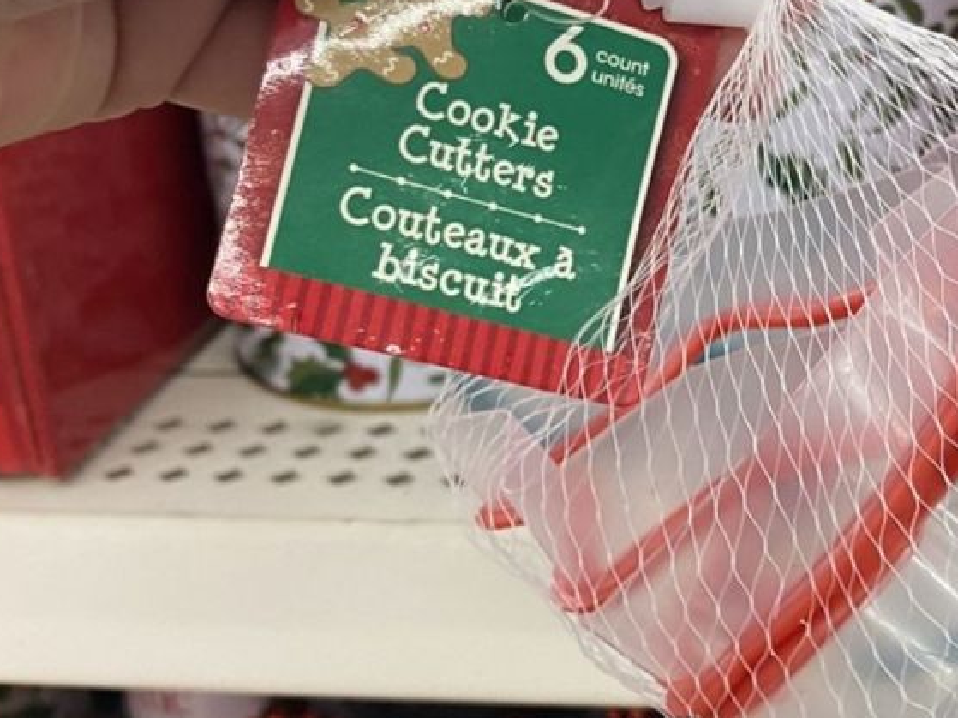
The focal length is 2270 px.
Query: farther from camera: pixel (338, 612) than the red and green packaging at (458, 153)? Answer yes or no.
Result: Yes.
Query: Pixel (362, 309) or pixel (129, 576), farther from camera?
Result: Pixel (129, 576) sits farther back.
Query: What depth does the camera see pixel (737, 101) at (cm)? No need to be exact.
Result: About 32 centimeters from the camera.
Query: What is the true 3D distance from the red and green packaging at (458, 153) to pixel (338, 612) (cm)? No need to be exact.
Result: 13 centimeters
Query: Please determine how far apart pixel (362, 309) and pixel (737, 101) are. Measure in cm. No need to be exact.
Result: Close to 6 centimeters.
